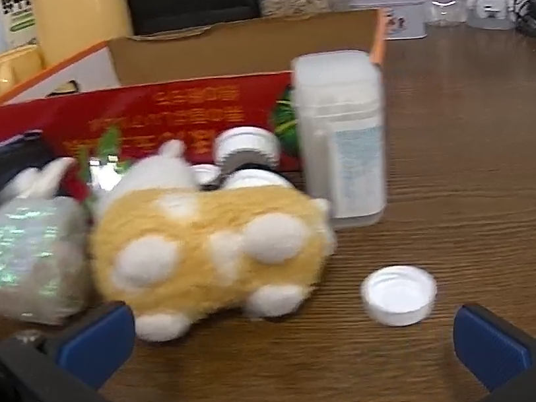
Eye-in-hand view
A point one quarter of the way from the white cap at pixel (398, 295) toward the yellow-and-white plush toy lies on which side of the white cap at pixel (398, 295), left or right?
Left.
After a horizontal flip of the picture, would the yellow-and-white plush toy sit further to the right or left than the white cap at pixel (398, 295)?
Right.
